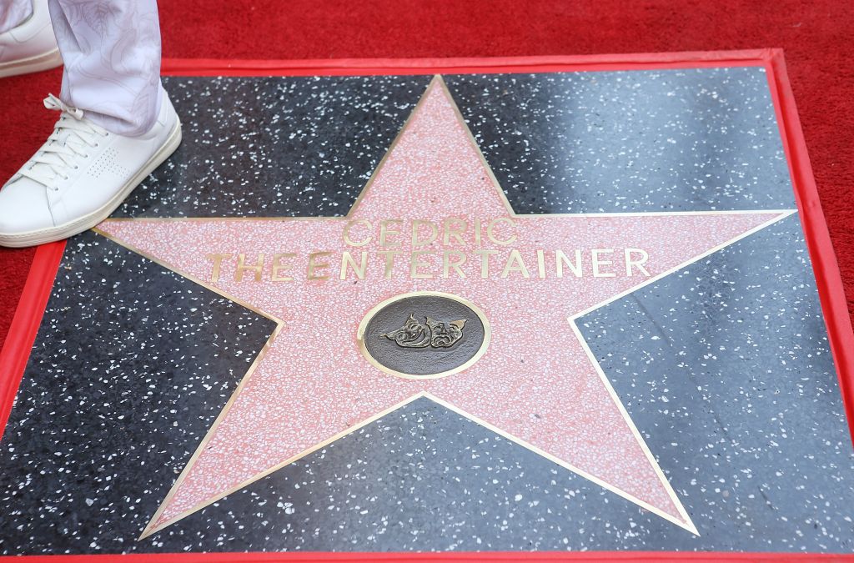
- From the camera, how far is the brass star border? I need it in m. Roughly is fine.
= 1.6
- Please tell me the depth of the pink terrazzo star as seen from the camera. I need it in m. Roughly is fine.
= 1.7
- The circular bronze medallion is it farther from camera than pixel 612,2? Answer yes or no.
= no
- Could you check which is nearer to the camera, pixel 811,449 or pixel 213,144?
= pixel 811,449
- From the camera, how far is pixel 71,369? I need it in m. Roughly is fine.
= 1.6
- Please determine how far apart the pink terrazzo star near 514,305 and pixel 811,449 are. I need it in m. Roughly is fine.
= 0.4
